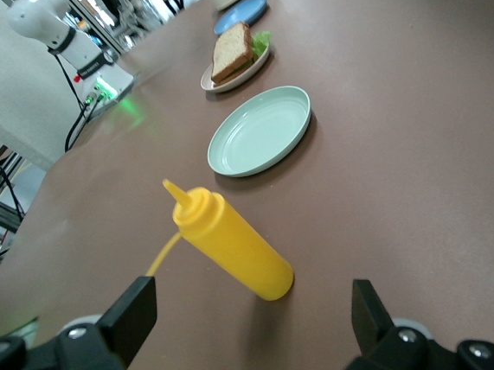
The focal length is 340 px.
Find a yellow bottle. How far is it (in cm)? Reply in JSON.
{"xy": [208, 222], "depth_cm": 27.2}
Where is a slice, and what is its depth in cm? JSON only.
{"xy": [234, 54], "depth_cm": 76.4}
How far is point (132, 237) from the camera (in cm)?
57.5
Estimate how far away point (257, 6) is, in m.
1.04
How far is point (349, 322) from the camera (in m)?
0.30
